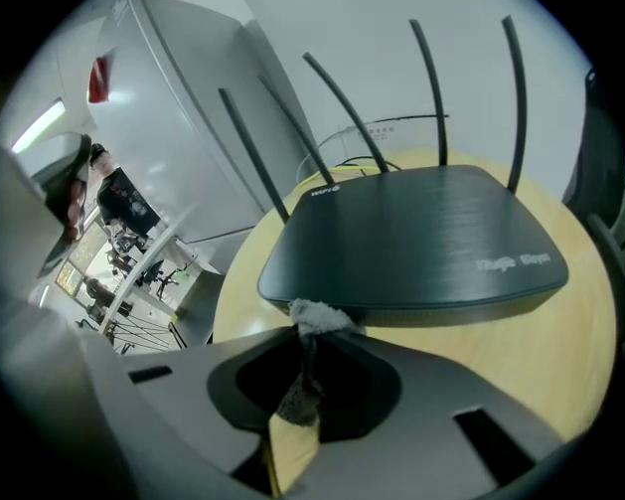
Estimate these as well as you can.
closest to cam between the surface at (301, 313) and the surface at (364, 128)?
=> the surface at (301, 313)
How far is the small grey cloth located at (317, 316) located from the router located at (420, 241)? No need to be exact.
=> 9 centimeters
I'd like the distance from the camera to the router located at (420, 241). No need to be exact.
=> 9 centimeters
